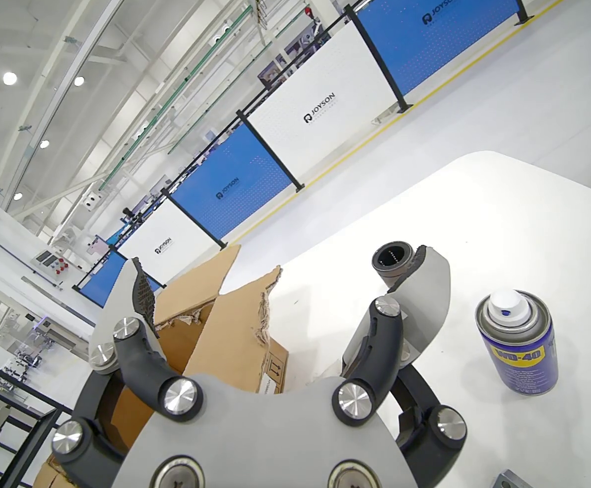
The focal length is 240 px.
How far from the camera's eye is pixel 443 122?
76.42 inches

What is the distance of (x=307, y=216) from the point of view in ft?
7.796

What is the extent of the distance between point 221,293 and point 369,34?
2.897 meters

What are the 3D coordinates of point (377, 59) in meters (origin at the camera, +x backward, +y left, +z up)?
(-2.295, -0.787, 1.792)

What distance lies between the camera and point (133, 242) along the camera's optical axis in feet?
10.673

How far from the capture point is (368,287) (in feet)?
1.332

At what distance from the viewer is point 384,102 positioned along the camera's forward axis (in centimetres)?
248.2

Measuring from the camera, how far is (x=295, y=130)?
2607 mm

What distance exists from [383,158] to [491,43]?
5.480ft

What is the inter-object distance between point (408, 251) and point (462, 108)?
2258 mm

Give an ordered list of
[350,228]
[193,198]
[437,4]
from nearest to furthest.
1. [350,228]
2. [437,4]
3. [193,198]

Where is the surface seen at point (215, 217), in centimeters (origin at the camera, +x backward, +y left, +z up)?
(-309.9, 111.0, 32.6)

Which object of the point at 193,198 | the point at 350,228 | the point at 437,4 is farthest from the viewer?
the point at 193,198

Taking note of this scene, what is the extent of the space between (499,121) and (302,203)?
5.805 ft

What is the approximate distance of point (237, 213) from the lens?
10.090 ft

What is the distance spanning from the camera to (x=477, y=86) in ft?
6.465

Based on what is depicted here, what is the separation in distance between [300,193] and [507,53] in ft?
7.681

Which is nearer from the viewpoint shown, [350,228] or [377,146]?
[350,228]

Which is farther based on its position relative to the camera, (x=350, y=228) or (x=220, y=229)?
(x=220, y=229)

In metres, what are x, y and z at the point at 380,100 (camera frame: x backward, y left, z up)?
(-2.477, -0.861, 1.477)

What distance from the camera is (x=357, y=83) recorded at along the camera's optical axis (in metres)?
2.394

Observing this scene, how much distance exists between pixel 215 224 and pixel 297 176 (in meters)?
1.266
